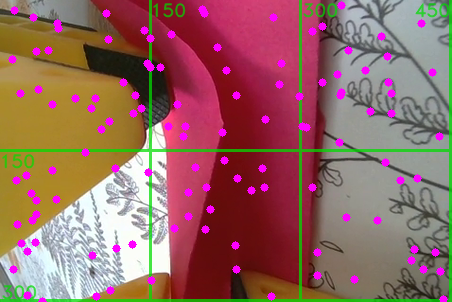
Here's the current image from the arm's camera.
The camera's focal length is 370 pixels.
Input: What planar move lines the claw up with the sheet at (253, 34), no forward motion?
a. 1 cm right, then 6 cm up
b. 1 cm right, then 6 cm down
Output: a
